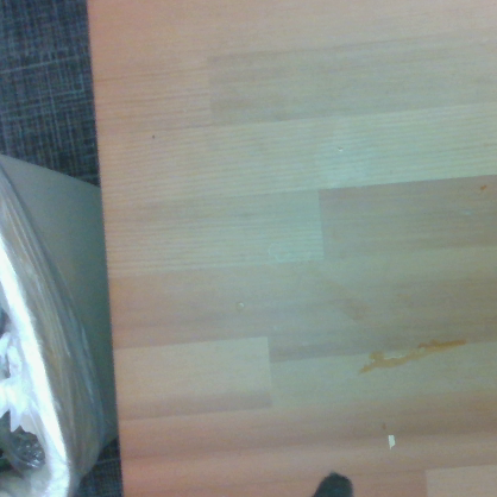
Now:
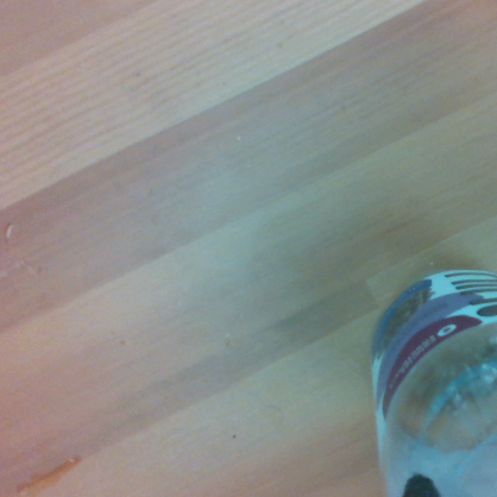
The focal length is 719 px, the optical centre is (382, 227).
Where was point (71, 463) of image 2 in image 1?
[460, 342]
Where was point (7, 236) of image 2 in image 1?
[479, 191]
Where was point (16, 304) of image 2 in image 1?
[467, 233]
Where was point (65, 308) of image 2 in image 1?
[495, 247]
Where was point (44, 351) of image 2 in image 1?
[472, 268]
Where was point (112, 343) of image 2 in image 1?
out of view
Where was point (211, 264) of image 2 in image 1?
out of view
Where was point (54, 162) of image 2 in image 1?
out of view
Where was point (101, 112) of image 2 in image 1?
out of view
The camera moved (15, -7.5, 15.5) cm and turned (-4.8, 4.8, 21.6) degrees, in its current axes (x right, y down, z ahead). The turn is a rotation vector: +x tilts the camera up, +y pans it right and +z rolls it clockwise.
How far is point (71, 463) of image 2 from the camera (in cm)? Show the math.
Match in image 1: (460, 342)
Lens distortion: small
With the camera's turn undone = (460, 342) rotated by (4.8, -4.8, -21.6) degrees = (426, 257)
Disparity in x = 426 − 71 = 355 px
Pixels from centre = 426 − 382 = 44 px
Depth = (focal length × move right − pixels from centre × move ahead) / disparity = (719 × 15 − 44 × 15.5) / 355 = (10785 − 682) / 355 = 10103 / 355 = 28.5 cm
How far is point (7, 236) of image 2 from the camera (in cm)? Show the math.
Match in image 1: (479, 191)
Lens distortion: too large to triangulate
Depth by eye ≈ 28.3 cm
